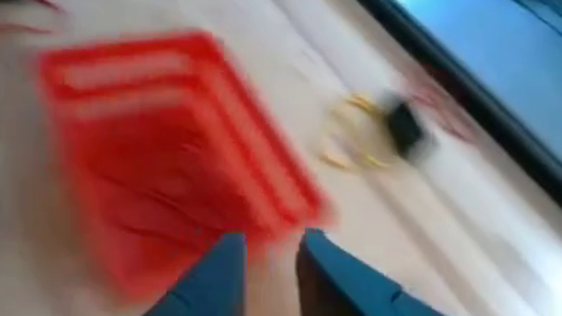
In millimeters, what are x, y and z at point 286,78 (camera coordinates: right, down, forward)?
(4, -64, 386)

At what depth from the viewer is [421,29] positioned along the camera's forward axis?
1.509 feet

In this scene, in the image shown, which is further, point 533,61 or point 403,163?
point 533,61

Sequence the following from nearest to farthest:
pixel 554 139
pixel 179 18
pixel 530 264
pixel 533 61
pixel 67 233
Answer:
1. pixel 67 233
2. pixel 530 264
3. pixel 179 18
4. pixel 554 139
5. pixel 533 61

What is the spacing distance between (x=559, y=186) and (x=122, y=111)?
1.082 ft

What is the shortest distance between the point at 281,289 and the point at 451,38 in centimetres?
229.2

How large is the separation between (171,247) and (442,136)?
0.24m

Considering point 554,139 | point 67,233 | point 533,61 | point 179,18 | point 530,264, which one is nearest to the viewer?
point 67,233

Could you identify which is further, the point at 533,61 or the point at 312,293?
the point at 533,61

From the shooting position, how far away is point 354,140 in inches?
14.20

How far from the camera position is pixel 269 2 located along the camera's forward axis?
45.3 cm

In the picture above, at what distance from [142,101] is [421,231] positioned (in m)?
0.20

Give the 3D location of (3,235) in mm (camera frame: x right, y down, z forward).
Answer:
(-147, 41, 233)

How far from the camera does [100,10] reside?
1.228 feet

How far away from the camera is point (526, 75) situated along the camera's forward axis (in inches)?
89.64

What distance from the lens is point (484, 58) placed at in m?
2.28

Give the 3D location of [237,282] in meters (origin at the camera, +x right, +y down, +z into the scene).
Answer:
(-0.007, 0.020, 0.076)

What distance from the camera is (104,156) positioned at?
0.28 metres

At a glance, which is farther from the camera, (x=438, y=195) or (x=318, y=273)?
(x=438, y=195)

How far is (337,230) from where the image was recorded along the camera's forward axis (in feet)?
0.99

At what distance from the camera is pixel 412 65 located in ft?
1.47

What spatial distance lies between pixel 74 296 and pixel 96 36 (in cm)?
21.1

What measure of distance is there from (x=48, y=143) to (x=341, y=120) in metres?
0.21
